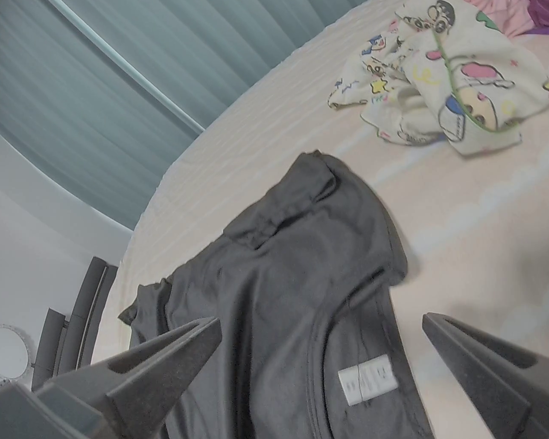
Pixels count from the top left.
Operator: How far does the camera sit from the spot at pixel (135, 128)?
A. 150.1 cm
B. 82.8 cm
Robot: A.
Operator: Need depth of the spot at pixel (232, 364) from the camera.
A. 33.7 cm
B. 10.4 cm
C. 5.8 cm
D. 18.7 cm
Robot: D.
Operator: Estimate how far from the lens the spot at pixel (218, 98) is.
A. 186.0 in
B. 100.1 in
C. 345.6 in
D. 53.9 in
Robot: D.
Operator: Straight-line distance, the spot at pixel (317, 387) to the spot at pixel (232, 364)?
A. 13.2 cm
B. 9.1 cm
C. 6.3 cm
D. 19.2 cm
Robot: B.
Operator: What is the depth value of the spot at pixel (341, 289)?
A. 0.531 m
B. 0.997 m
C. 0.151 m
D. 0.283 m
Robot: C.
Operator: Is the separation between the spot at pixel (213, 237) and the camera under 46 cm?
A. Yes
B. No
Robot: A.
